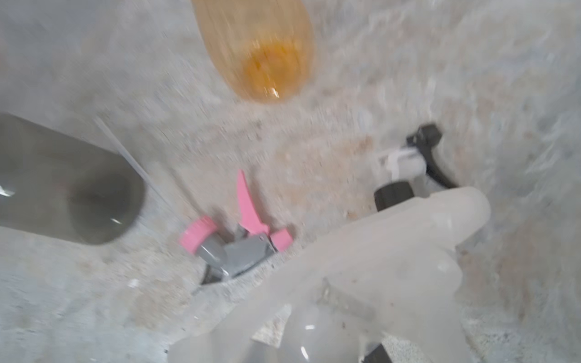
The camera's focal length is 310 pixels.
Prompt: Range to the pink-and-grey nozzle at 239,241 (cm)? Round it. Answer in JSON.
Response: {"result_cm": 26}

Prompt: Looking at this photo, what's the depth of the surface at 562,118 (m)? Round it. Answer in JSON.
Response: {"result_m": 0.24}

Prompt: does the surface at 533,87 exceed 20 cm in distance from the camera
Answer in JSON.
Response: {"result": true}

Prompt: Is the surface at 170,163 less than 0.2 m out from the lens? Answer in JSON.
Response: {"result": false}

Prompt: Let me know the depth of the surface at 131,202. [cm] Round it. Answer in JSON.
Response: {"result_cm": 29}

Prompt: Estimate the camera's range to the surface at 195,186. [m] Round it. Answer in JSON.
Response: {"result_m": 0.30}

